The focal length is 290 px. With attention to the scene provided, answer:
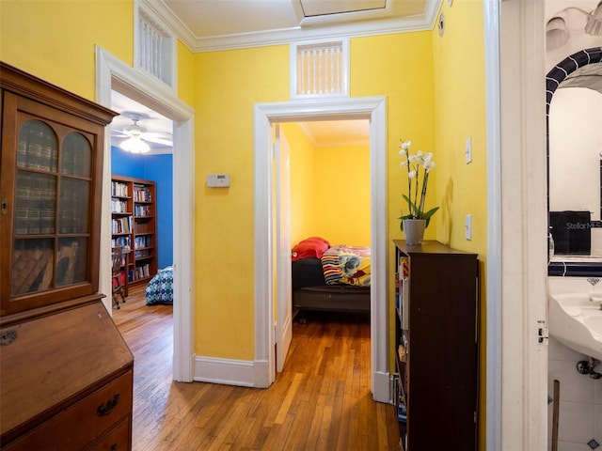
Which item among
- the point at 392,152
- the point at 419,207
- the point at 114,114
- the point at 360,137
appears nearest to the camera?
the point at 114,114

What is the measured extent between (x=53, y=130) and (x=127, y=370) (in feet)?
3.15

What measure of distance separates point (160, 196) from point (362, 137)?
407 centimetres

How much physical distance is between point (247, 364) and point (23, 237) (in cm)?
174

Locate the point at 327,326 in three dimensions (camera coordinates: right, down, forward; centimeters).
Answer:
(32, 122, 356)

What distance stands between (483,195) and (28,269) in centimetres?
170

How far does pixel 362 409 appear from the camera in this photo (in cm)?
201

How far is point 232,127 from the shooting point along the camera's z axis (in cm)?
231

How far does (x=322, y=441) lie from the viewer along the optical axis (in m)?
1.72

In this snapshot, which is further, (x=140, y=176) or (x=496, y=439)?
(x=140, y=176)

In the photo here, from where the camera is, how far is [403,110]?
2094 millimetres

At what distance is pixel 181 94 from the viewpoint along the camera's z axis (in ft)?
7.25

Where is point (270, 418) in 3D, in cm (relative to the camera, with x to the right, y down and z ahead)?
(-20, 125, 191)

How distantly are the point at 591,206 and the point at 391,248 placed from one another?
1.05 m

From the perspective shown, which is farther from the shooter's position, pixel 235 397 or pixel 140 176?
pixel 140 176

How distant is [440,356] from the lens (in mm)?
1254

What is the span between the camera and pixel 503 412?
1.03 meters

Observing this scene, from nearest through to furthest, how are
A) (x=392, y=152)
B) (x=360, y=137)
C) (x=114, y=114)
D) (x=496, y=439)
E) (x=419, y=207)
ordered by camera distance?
(x=496, y=439) < (x=114, y=114) < (x=419, y=207) < (x=392, y=152) < (x=360, y=137)

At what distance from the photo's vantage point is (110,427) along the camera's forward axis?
1103 mm

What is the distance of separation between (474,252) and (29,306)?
1704mm

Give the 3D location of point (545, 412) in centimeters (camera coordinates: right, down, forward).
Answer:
(85, 65, 102)

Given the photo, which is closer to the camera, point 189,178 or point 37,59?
point 37,59

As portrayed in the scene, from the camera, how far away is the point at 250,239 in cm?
229
